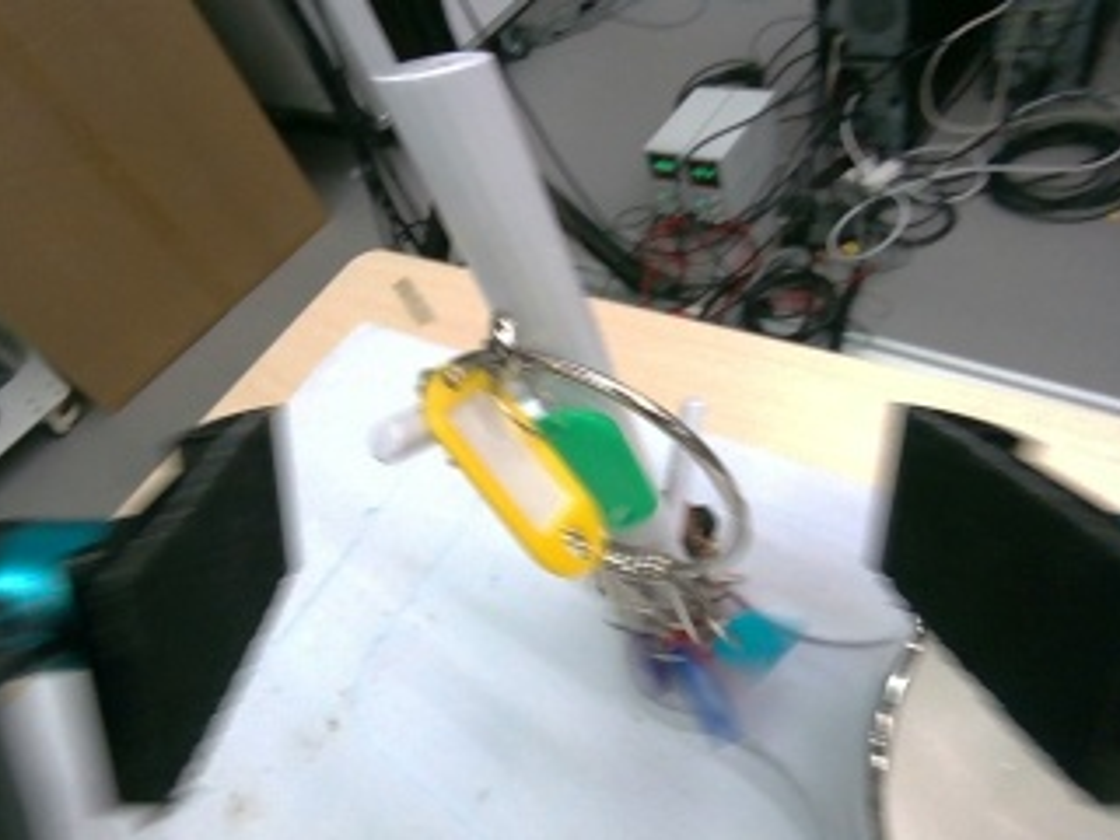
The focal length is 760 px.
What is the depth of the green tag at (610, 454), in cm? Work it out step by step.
True size: about 1.2 cm
Opposite edges: (580, 476), (628, 442)
Apparent size = sqrt((628 - 580)^2 + (476 - 442)^2) = 59 px
Distance = focal length * true size / apparent size = 760 * 1.2 / 59 = 15.5 cm
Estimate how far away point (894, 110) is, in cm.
133.4
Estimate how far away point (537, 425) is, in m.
0.149
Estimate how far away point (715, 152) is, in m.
1.327
